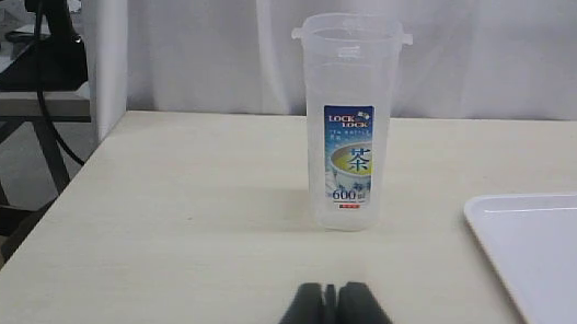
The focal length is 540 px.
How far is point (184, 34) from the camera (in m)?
0.622
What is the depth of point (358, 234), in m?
0.467
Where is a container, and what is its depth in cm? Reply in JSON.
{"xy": [350, 49], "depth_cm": 38.0}
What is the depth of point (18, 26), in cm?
94.8
